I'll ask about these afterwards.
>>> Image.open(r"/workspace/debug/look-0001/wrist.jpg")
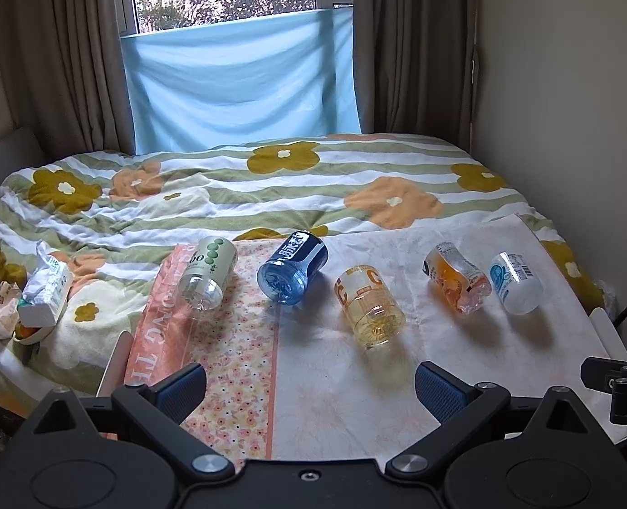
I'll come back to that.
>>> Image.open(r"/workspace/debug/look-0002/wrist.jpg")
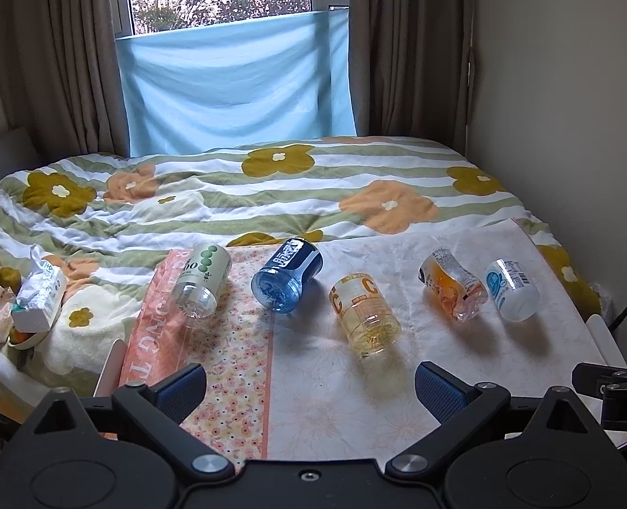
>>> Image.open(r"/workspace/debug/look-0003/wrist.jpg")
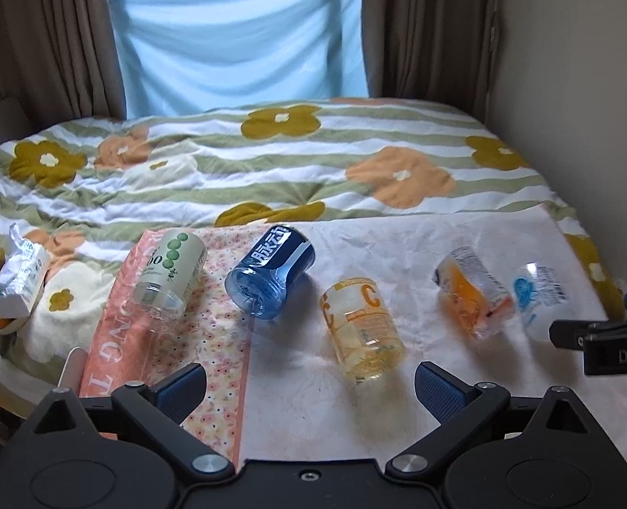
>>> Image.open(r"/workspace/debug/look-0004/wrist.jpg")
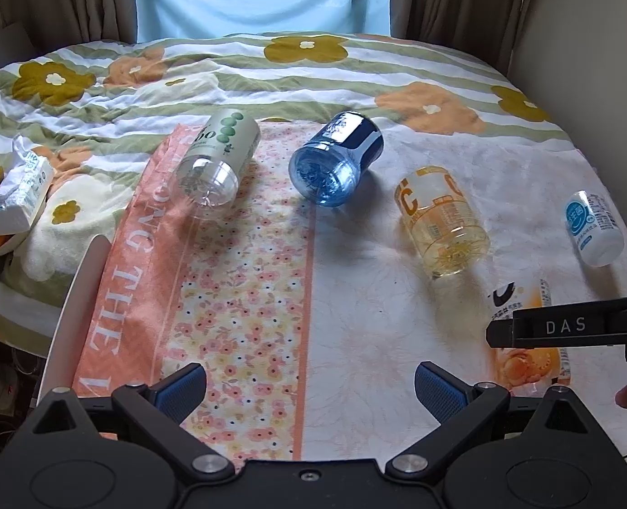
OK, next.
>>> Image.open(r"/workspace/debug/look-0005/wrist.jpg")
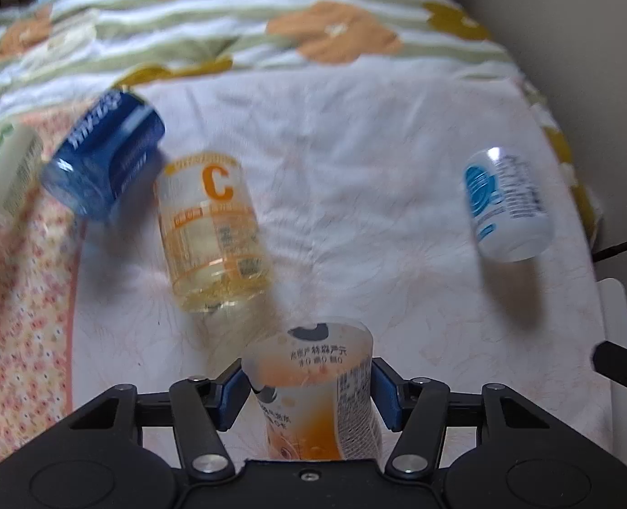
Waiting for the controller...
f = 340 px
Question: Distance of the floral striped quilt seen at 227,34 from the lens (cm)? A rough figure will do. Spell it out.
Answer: fifty-eight centimetres

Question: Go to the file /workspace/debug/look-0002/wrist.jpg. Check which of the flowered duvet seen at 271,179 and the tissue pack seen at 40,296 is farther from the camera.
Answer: the flowered duvet

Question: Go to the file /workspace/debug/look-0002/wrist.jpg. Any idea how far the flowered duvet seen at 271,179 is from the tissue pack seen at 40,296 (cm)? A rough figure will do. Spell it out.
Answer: seventy-eight centimetres

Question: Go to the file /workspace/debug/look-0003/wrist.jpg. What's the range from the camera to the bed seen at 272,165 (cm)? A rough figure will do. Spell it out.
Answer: ninety centimetres

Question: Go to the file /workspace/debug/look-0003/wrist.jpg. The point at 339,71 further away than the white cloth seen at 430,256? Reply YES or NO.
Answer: YES

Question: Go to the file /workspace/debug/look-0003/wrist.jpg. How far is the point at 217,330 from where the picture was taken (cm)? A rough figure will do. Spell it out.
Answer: thirty-four centimetres

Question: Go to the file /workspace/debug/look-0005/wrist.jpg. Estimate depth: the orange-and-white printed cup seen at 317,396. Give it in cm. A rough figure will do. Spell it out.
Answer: eleven centimetres

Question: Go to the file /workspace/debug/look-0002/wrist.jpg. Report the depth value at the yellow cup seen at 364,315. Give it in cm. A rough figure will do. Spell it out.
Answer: thirty-five centimetres

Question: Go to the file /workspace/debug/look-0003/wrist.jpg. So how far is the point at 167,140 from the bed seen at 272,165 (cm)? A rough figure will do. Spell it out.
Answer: forty-three centimetres

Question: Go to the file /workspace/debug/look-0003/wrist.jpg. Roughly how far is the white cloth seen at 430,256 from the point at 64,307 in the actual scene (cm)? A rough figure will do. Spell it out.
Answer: sixty-nine centimetres

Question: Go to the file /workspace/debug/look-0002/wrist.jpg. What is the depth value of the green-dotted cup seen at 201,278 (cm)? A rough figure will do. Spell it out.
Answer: forty centimetres

